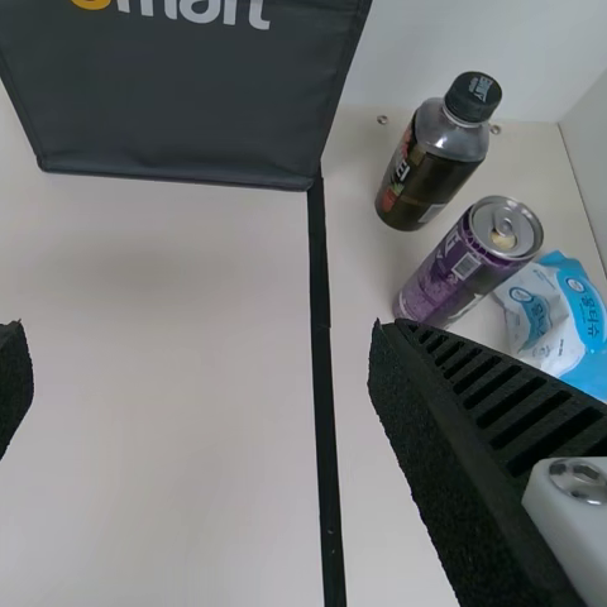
**Question:** In a left-right flipped copy of this picture, which side would the black strip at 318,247 be on relative to the bottle at 444,142, right or left?
**Answer:** right

**Question:** If the black strip were pushed toward the left edge of the photo, would it get horizontally farther from the blue-white packet at 557,319?
**Answer:** yes

**Question:** To give the blue-white packet at 557,319 more sideways clearance from the bottle at 444,142, which way should the blue-white packet at 557,319 be slid in the image, left or right?
**Answer:** right

